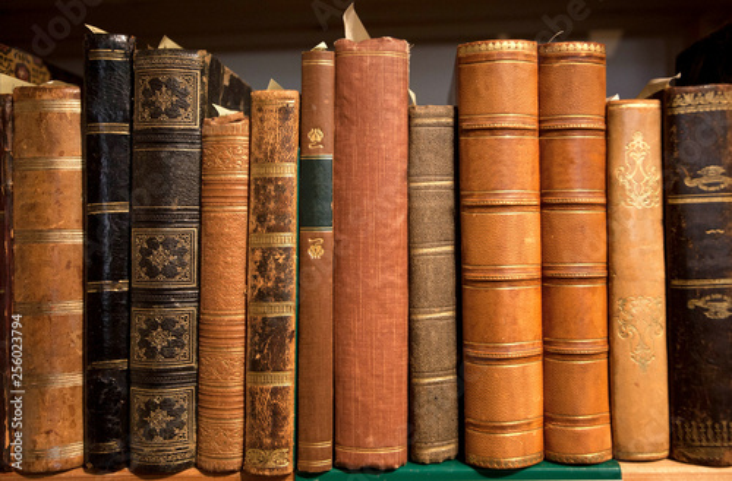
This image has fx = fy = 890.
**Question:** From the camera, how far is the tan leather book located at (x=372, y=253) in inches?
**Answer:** 17.2in

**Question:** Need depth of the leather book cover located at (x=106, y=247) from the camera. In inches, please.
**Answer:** 17.2in

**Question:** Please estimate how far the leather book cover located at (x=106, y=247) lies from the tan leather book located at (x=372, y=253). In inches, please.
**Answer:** 5.2in

